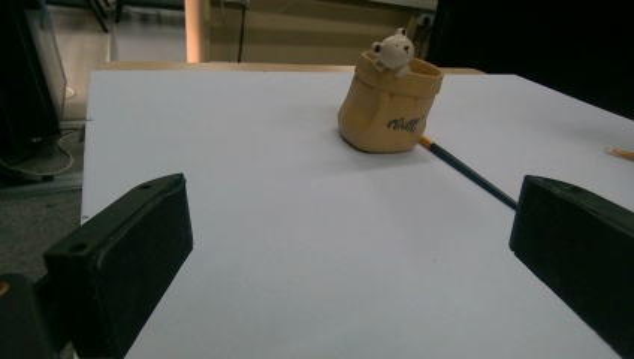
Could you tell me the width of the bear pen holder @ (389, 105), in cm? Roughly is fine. 7cm
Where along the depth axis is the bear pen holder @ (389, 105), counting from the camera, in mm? Roughly 273mm from the viewpoint.
